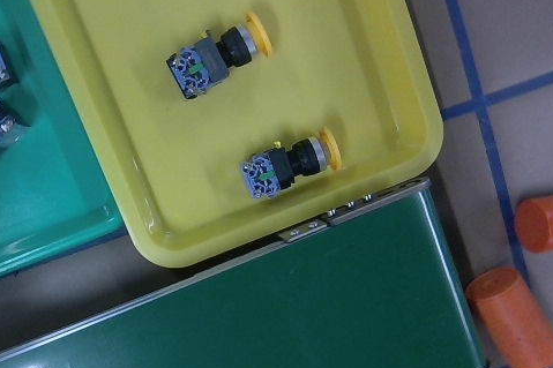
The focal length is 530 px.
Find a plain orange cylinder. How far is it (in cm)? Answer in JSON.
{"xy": [522, 332], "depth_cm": 44.2}
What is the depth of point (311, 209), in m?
0.43
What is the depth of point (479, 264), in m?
0.47
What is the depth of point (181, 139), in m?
0.44
